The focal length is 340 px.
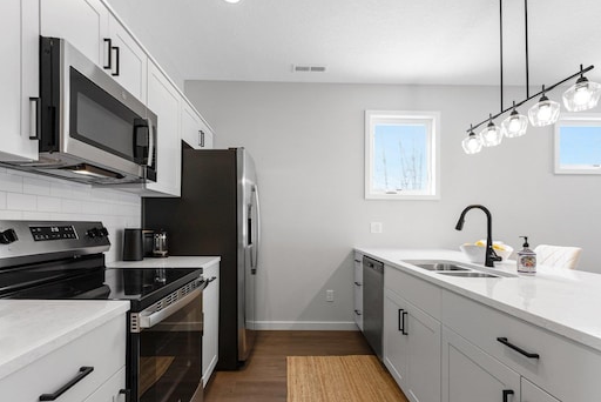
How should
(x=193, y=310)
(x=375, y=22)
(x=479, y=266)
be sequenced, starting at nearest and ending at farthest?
(x=193, y=310) → (x=479, y=266) → (x=375, y=22)

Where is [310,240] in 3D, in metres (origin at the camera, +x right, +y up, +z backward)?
(0.10, -0.42, -3.57)

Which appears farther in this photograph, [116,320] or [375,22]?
[375,22]

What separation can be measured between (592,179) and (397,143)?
2.08 m

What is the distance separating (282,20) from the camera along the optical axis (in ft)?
8.50

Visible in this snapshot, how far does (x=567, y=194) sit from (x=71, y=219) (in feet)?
14.8

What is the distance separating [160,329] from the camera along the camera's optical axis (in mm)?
1213

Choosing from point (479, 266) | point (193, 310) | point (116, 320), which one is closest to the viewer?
point (116, 320)

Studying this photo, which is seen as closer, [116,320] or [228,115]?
[116,320]

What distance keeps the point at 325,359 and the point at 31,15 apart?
2.72m

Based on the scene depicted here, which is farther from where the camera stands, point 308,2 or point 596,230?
point 596,230

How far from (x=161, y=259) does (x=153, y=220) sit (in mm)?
391

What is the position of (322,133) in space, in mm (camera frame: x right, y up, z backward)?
(227, 709, -3667)

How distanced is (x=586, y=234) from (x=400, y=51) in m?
2.80

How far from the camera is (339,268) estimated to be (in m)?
3.56

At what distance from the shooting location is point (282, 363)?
2.63 metres

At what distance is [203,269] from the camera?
205 cm

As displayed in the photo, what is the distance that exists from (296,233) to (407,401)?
1.88 m

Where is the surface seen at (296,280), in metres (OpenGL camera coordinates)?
(-0.05, -0.84, -3.53)

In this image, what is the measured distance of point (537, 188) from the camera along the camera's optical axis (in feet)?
12.2

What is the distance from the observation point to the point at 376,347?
267 centimetres

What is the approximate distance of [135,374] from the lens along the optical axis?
41.0 inches

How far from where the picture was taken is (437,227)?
12.0 ft
